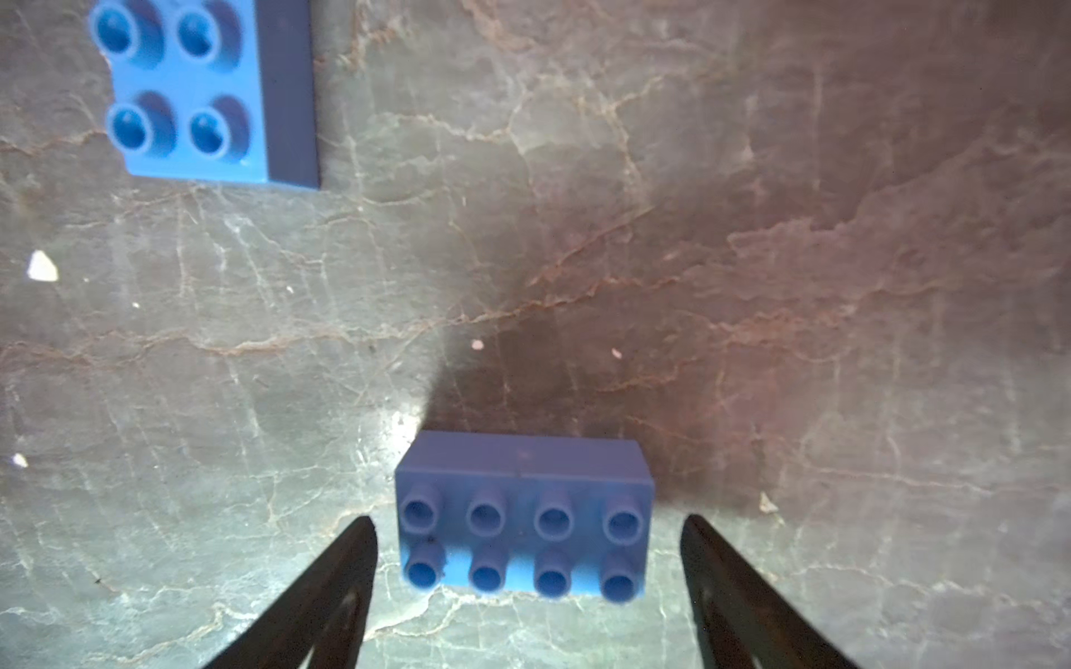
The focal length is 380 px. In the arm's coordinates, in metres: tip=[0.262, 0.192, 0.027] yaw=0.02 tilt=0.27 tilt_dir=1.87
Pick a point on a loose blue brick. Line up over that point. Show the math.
Loose blue brick: pixel (521, 509)
Spot straight below the gripper: (531, 541)
Gap right in the image ≈ -0.003 m
Gap up in the image ≈ 0.011 m
Image right, in the arm's axes = (cos(yaw), sin(yaw)) = (cos(0.02), sin(0.02)) = (1.000, 0.020)
Image up, in the arm's axes = (-sin(yaw), cos(yaw)) = (-0.020, 1.000)
Move = gap right · image right + gap up · image up = -0.003 · (1.000, 0.020) + 0.011 · (-0.020, 1.000) = (-0.003, 0.011) m
Goal = tip + move = (0.262, 0.192) + (-0.003, 0.011) = (0.259, 0.203) m
Length of the move = √((-0.003)² + 0.011²) = 0.011 m
Already lined up (within 0.02 m)? 0.011 < 0.02, so yes
